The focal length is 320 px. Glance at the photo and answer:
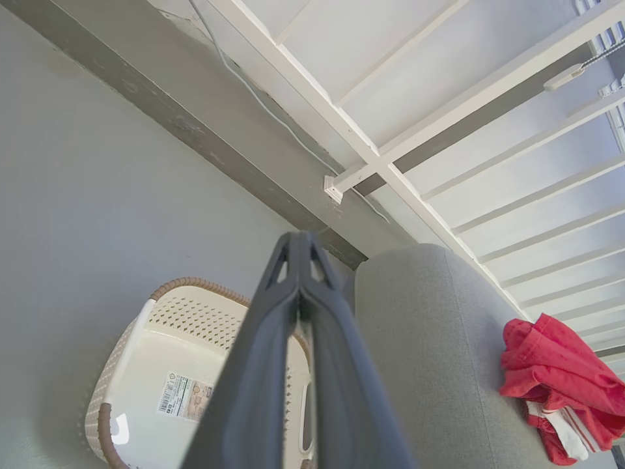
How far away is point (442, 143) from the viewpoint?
1.000 metres

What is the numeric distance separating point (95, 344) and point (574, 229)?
4.069ft

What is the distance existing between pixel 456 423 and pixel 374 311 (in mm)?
240

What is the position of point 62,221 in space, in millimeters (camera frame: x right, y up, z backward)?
(-369, 19, -432)

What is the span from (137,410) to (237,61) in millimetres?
884

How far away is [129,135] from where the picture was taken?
1.886ft

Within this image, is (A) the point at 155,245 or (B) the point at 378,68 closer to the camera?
(A) the point at 155,245

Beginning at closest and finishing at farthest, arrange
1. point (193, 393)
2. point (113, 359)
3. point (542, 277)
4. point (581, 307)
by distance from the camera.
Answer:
point (113, 359), point (193, 393), point (542, 277), point (581, 307)

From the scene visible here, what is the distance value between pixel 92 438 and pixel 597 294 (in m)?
1.723

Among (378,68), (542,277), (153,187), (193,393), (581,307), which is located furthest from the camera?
(581,307)

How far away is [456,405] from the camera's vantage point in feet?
1.606

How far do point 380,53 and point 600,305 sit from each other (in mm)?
1358

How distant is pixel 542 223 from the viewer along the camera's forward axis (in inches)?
46.89

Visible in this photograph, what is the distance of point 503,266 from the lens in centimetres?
127.9

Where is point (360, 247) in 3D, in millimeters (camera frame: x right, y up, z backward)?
(135, -36, -925)

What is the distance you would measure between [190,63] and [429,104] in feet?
2.292

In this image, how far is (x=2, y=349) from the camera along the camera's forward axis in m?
0.331

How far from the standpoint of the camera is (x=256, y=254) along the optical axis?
706 mm

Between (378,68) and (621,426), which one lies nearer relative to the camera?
(621,426)

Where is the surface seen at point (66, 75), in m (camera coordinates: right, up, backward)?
(-0.448, 0.290, -0.520)

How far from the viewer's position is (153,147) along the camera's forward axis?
1.994 ft

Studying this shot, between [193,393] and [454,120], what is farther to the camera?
[454,120]

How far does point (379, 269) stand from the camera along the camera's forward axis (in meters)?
0.733
